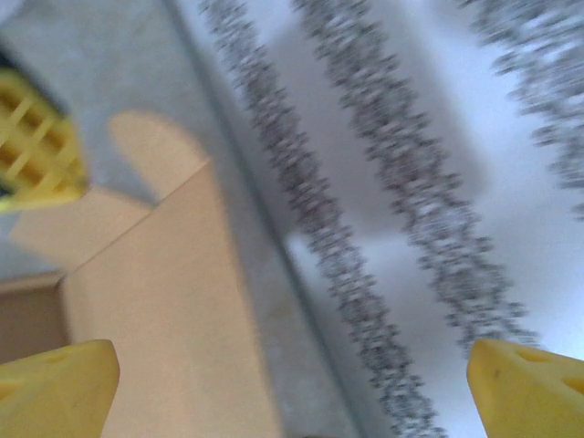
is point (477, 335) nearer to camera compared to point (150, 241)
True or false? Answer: False.
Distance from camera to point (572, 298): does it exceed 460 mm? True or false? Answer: False.
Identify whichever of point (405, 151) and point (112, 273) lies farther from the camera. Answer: Point (405, 151).
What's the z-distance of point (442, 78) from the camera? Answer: About 292 mm.
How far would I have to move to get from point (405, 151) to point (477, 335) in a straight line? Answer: About 181 mm.
